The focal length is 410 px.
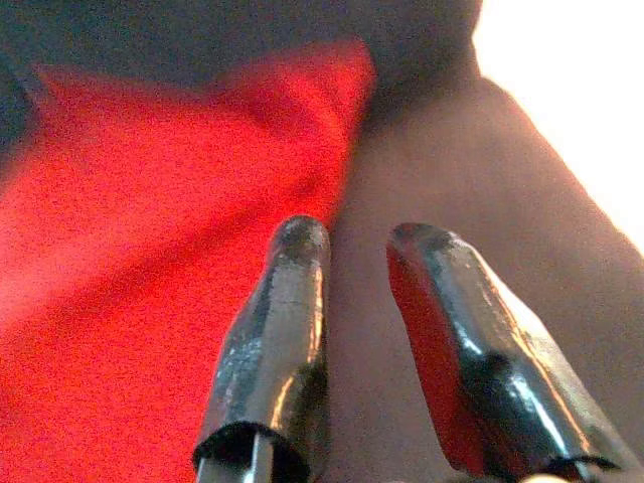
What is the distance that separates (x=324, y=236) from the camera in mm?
90

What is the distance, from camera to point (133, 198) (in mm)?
328

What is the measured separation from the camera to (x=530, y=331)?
0.201 ft

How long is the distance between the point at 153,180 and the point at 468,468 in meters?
0.335

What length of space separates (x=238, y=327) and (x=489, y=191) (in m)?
0.326

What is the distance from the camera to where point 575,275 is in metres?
0.268

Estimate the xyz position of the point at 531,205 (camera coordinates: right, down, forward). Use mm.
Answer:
(166, -25, 322)

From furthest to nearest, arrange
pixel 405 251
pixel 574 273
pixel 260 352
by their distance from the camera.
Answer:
1. pixel 574 273
2. pixel 405 251
3. pixel 260 352

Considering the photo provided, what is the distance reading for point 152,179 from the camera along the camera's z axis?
344 millimetres

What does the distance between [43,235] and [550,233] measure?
374 mm

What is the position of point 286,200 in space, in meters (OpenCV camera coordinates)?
(-0.030, -0.030, 0.345)

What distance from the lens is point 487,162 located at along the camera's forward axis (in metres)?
0.372

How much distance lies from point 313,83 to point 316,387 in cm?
39.8

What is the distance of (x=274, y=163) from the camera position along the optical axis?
356 millimetres

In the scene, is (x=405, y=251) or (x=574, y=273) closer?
(x=405, y=251)

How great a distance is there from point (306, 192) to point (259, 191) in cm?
4.6

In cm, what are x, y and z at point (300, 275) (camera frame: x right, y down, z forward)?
(-0.4, 0.6, 6.9)

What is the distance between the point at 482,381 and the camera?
58mm

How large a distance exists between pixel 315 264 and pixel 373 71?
40.5cm

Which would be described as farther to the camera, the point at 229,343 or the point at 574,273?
the point at 574,273

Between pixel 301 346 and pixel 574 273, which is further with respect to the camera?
pixel 574 273

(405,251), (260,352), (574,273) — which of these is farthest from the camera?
(574,273)

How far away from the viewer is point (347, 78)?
0.421 metres
